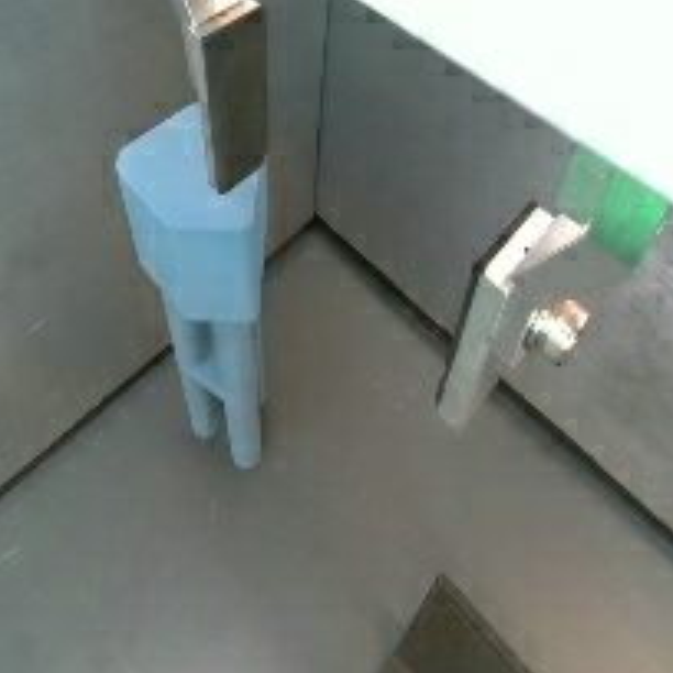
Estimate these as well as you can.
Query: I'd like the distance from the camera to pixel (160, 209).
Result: Close to 19.7 centimeters.
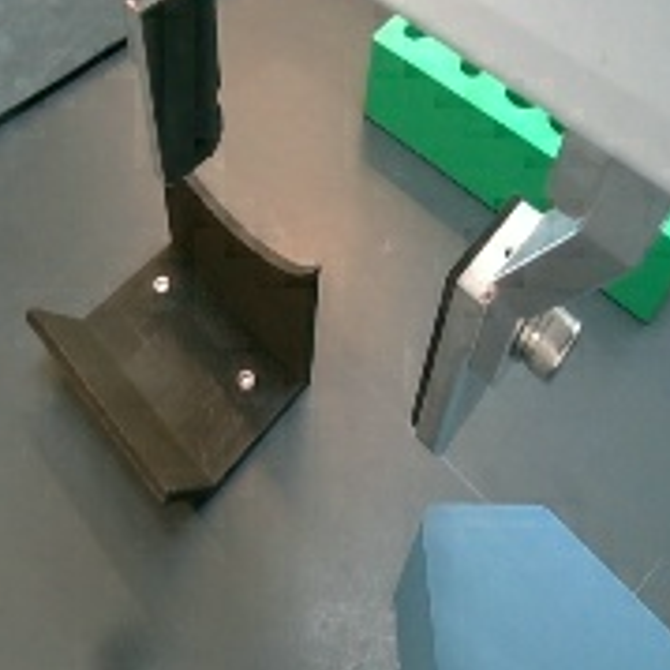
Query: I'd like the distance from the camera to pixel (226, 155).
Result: Close to 43.2 centimeters.
